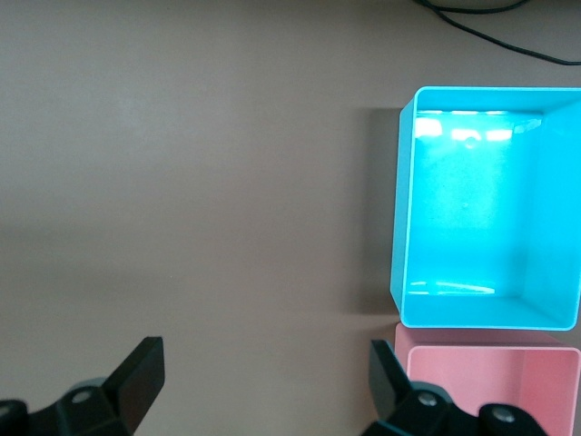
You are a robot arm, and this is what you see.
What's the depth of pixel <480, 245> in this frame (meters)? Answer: 0.560m
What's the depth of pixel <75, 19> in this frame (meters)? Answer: 0.526m
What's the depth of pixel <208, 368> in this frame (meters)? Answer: 0.602m
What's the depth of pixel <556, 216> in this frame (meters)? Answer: 0.499m
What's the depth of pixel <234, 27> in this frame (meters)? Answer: 0.523m
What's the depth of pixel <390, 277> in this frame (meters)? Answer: 0.569m
